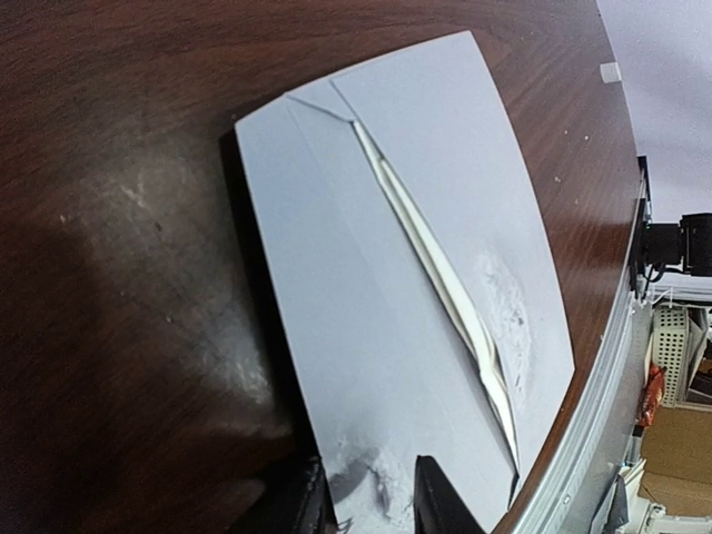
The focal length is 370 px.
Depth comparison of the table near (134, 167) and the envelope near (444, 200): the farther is the envelope.
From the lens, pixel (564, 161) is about 8.5 in away.
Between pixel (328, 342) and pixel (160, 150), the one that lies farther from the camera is pixel (328, 342).
